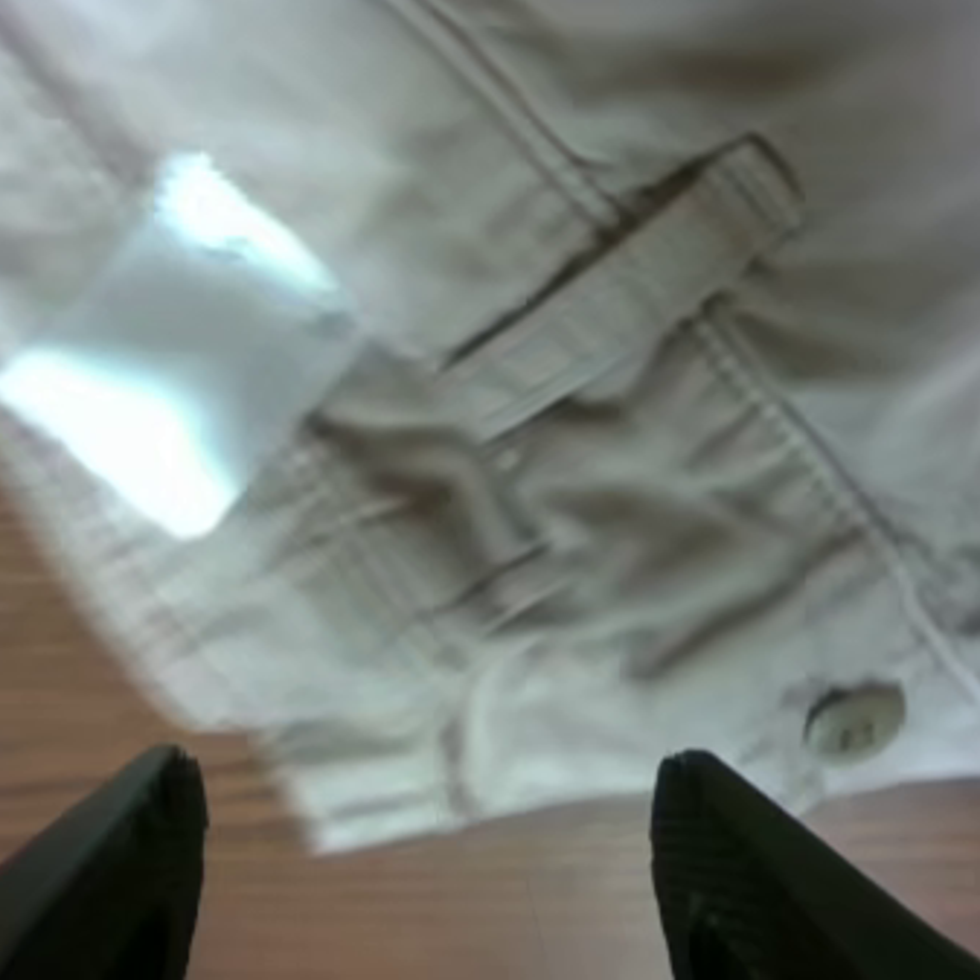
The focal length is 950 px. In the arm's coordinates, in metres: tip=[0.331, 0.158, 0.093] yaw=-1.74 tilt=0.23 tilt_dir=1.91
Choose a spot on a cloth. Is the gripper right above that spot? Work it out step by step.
Cloth: at (836, 237)
Going straight down, the gripper lands at: (534, 369)
Gap right in the image ≈ 0.049 m
Gap up in the image ≈ 0.030 m
Image right, in the arm's axes = (cos(yaw), sin(yaw)) = (cos(-1.74), sin(-1.74)) = (-0.168, -0.986)
Image up, in the arm's axes = (-sin(yaw), cos(yaw)) = (0.986, -0.168)
Move = gap right · image right + gap up · image up = 0.049 · (-0.168, -0.986) + 0.030 · (0.986, -0.168) = (0.021, -0.053) m
Target = tip + move = (0.331, 0.158) + (0.021, -0.053) = (0.352, 0.105) m
Length of the move = √(0.021² + (-0.053)²) = 0.057 m
Lined up (within 0.02 m)? 0.057 ≥ 0.02, so no
